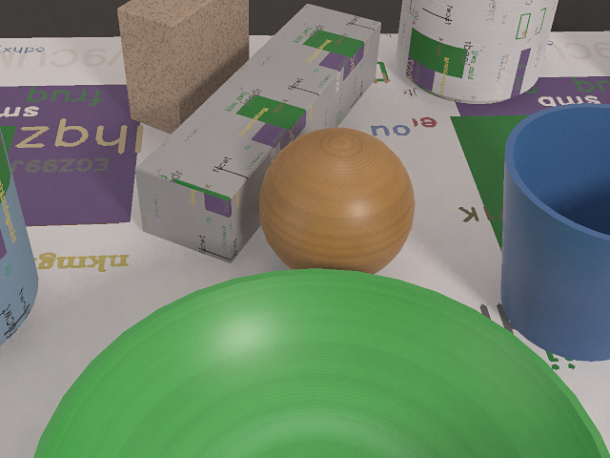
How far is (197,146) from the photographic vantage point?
14.66 inches

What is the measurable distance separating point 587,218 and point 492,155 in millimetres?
86

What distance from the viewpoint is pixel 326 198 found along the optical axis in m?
0.32

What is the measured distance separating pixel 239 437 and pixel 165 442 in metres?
0.03

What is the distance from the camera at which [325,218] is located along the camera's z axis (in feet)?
1.05

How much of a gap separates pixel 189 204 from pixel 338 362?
3.90 inches

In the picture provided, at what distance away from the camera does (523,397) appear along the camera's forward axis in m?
0.28

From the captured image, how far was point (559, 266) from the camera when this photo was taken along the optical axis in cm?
30.1

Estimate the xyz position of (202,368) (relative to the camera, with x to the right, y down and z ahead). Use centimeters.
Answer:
(-3.8, 5.1, 30.2)

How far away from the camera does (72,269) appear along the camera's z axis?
36.6 centimetres

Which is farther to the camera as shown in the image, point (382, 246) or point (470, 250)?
point (470, 250)

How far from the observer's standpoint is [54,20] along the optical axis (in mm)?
2418

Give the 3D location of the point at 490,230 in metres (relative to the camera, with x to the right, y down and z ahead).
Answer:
(0.089, 0.001, 0.395)

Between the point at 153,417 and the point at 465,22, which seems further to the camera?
the point at 465,22

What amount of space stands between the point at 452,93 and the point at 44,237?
0.775 ft

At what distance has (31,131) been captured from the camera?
0.44 metres

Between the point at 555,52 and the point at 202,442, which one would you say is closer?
the point at 202,442
